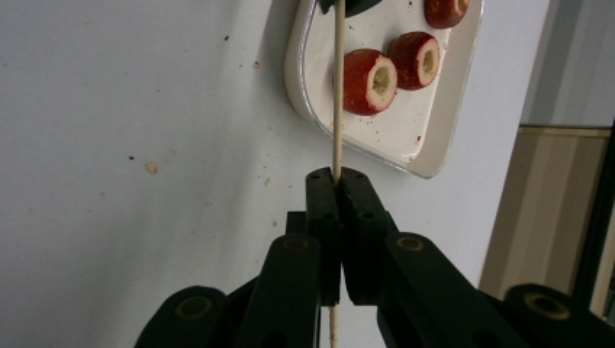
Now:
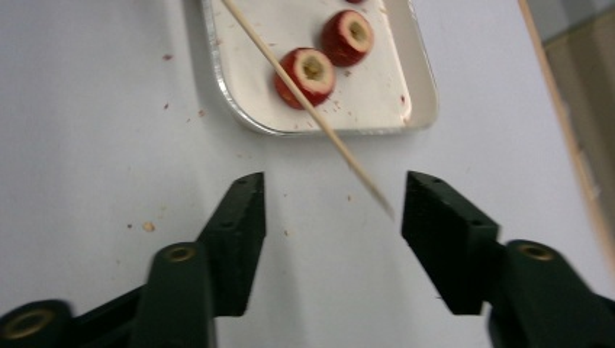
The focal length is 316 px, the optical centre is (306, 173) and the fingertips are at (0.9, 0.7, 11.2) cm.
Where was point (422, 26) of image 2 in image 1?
[467, 82]
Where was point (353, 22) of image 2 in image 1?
[429, 51]
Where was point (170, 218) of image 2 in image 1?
[178, 166]
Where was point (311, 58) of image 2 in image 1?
[384, 68]
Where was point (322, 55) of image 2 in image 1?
[394, 71]
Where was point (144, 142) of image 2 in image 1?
[186, 69]
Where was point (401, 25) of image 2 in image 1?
[452, 69]
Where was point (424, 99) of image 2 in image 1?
[435, 149]
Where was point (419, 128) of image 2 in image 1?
[421, 176]
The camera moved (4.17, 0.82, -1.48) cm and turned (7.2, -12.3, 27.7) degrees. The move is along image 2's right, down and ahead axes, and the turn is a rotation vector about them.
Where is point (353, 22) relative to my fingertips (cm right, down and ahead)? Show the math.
In image 1: (429, 51)
Lens distortion: small
With the camera's turn undone = (429, 51) rotated by (-7.2, 12.3, -27.7) degrees = (436, 25)
Parallax in x = 436 - 353 = 83 px
Pixels from centre = 436 - 306 = 130 px
Depth = (focal length × move right - pixels from centre × move ahead) / parallax = (316 × 4.17 - 130 × (-1.48)) / 83 = (1317.72 - (-192.4)) / 83 = 1510.12 / 83 = 18.2 cm
Right of the camera = (x - centre x) × depth / focal length = (353 - 306) × 18.2 / 316 = 2.7 cm
Down from the camera = (y - centre y) × depth / focal length = (22 - 173) × 18.2 / 316 = -8.7 cm
Offset = (right, down, depth) - fingertips = (2.7, -8.7, 18.2) - (0.9, 0.7, 11.2) = (1.8, -9.4, 7.0) cm
Is that point where the fingertips would close? no
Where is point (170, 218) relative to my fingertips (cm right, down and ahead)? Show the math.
In image 1: (178, 166)
Lens distortion: small
With the camera's turn undone = (178, 166) rotated by (-7.2, 12.3, -27.7) degrees = (268, 246)
Parallax in x = 268 - 170 = 98 px
Pixels from centre = 268 - 306 = -38 px
Depth = (focal length × move right - pixels from centre × move ahead) / parallax = (316 × 4.17 - (-38) × (-1.48)) / 98 = (1317.72 - 56.24) / 98 = 1261.48 / 98 = 12.9 cm
Right of the camera = (x - centre x) × depth / focal length = (170 - 306) × 12.9 / 316 = -5.6 cm
Down from the camera = (y - centre y) × depth / focal length = (218 - 173) × 12.9 / 316 = 1.8 cm
Offset = (right, down, depth) - fingertips = (-5.6, 1.8, 12.9) - (0.9, 0.7, 11.2) = (-6.5, 1.1, 1.7) cm
Is that point where the fingertips would close? no
